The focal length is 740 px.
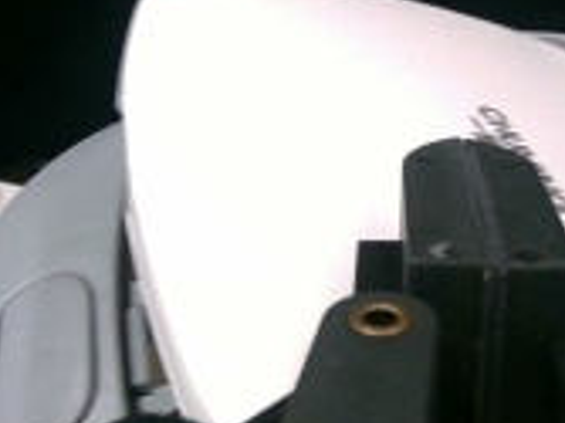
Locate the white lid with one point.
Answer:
(299, 130)

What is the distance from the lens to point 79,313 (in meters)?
0.159

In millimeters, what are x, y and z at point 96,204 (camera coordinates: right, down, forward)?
(-44, -2, 184)

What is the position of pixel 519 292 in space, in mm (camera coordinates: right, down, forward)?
(25, 9, 76)

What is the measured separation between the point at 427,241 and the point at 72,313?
9.8 centimetres

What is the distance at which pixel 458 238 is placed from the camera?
8.2cm

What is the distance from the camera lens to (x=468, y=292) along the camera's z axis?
0.255 feet

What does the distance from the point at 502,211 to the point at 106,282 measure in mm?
100

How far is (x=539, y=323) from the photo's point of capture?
77 mm

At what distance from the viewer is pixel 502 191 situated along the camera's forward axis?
9.2 centimetres

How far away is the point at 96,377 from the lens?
146 millimetres

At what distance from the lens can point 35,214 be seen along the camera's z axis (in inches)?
7.34

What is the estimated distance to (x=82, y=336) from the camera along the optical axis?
15.4 cm
